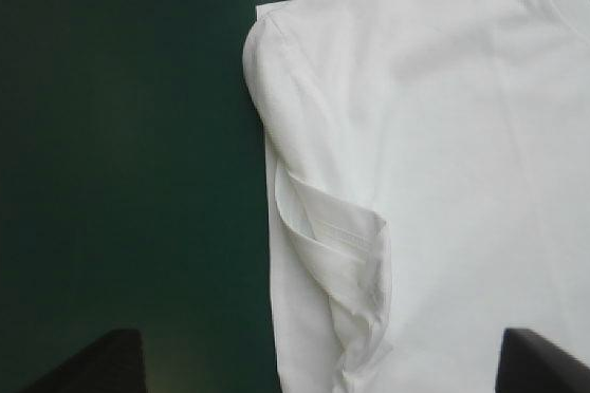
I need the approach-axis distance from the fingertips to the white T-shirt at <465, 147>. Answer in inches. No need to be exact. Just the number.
8

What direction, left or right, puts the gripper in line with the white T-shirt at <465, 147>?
right

